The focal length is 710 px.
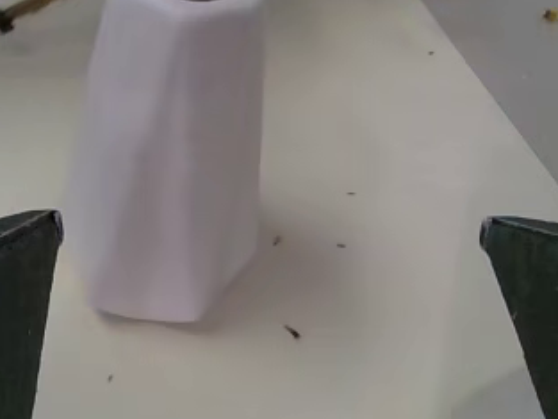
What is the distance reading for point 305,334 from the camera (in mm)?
295

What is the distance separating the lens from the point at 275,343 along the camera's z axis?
0.948 ft

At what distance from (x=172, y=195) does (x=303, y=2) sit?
0.773ft

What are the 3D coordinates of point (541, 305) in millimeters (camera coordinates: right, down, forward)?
(33, 12, 93)

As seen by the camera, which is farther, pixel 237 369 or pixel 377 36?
pixel 377 36

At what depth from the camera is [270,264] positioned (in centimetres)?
30.8

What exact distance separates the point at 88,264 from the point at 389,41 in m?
0.240

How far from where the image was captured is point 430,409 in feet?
0.954

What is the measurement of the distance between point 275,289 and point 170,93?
12.9 centimetres

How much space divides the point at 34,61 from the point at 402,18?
0.223 meters

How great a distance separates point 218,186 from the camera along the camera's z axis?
0.748 ft

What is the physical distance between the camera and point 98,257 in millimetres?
255

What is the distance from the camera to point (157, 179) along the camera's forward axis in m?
0.218

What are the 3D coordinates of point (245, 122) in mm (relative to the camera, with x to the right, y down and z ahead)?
(-11, -27, 216)

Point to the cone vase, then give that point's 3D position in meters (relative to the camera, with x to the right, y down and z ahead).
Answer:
(172, 156), at (-0.033, -0.016, 0.212)

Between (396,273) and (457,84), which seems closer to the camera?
(396,273)

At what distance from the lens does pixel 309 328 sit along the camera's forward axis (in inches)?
11.69

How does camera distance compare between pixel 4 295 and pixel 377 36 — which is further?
pixel 377 36
